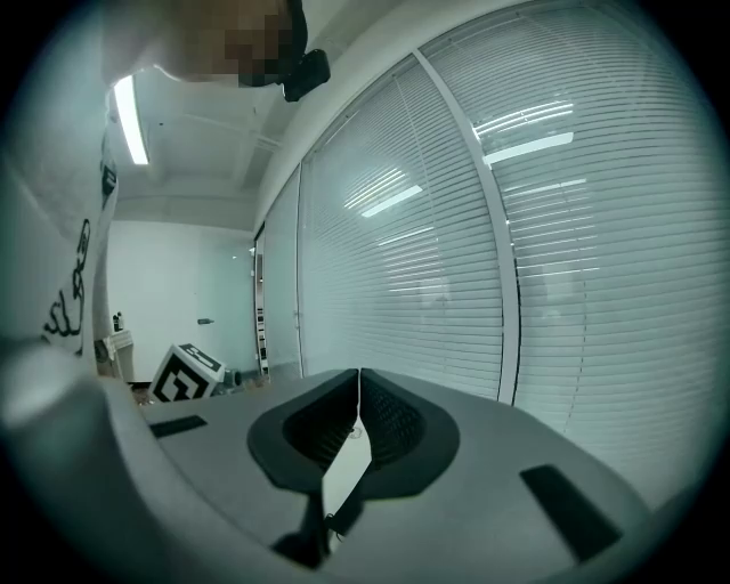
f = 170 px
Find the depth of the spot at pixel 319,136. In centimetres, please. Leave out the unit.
94
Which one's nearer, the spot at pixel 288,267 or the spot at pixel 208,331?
spot at pixel 288,267
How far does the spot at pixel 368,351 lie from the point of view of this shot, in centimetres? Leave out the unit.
63
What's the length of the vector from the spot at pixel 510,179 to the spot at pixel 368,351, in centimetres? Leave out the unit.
68
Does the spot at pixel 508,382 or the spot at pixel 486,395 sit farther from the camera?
spot at pixel 486,395
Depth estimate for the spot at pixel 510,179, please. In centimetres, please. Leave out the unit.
29
